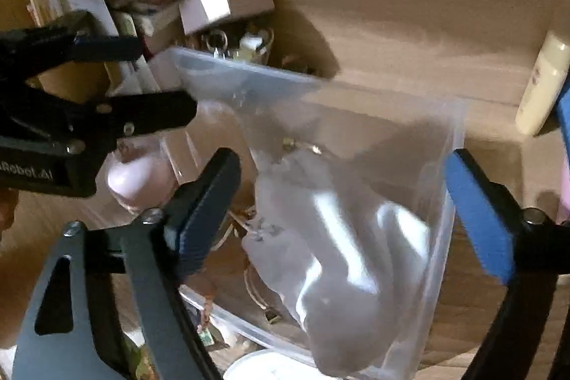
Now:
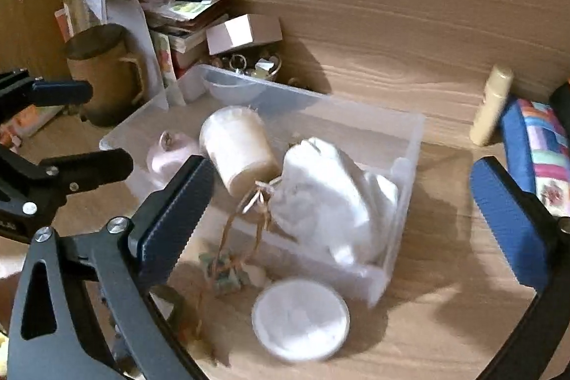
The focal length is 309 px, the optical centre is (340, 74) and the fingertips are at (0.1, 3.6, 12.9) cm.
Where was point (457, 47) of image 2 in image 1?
[497, 7]
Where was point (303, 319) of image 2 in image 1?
out of view
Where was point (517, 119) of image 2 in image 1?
out of view
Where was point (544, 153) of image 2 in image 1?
out of view
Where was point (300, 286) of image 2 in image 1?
[285, 364]
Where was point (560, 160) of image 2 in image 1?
out of view
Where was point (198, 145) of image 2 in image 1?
[160, 154]
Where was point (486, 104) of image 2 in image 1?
[539, 83]
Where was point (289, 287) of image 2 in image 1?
[271, 361]
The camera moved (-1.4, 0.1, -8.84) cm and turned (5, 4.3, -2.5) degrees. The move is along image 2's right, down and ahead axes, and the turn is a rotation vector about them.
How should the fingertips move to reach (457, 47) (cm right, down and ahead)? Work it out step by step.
In image 1: (497, 7)
Lens distortion: too large to triangulate
Estimated depth ≈ 35.0 cm
Right of the camera ≈ 13.9 cm
Down from the camera ≈ -3.3 cm
From the fingertips = (right, down, depth) - fingertips = (13.9, -3.3, 35.0) - (0.1, 3.6, 12.9) = (13.8, -6.9, 22.1) cm
Would the fingertips close on that exact spot? no
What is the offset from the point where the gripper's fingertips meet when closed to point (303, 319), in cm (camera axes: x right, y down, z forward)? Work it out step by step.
In image 1: out of view, so can't triangulate
Estimated depth ≈ 15.2 cm
Right of the camera ≈ -2.4 cm
Down from the camera ≈ 15.8 cm
From the fingertips = (right, down, depth) - fingertips = (-2.4, 15.8, 15.2) - (0.1, 3.6, 12.9) = (-2.5, 12.2, 2.3) cm
Would the fingertips close on that exact spot? no
